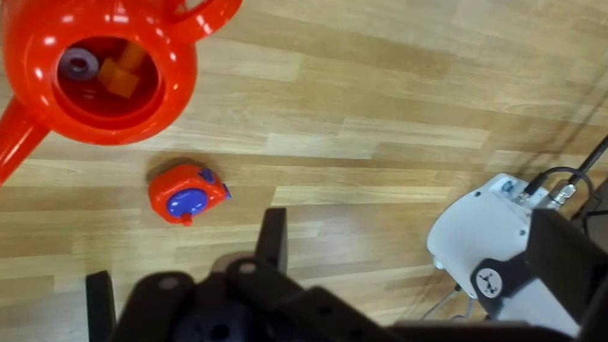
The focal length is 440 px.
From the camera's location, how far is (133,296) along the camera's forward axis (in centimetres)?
10.5

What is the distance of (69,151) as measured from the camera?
1.145ft

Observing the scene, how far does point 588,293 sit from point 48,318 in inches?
18.98

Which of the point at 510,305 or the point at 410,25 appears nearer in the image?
the point at 410,25

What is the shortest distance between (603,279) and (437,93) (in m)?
0.355

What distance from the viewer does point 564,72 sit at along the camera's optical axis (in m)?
0.501

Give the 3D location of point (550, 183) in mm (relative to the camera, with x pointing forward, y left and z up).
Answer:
(635, -361, -18)

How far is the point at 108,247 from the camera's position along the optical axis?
423 mm

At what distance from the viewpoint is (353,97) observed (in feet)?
1.354

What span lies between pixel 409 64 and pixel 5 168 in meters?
0.321

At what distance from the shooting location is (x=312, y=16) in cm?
34.7

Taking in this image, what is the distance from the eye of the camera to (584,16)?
1.492ft

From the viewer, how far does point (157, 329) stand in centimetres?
9.3

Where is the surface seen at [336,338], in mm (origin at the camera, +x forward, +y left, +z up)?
(83, -6, -31)

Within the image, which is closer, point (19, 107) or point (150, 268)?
point (19, 107)

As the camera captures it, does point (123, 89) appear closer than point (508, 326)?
No

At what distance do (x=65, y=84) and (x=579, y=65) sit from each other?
521 mm

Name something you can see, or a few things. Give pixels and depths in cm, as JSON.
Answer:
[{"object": "yellow toy dumbbell", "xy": [118, 76], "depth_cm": 29.6}]
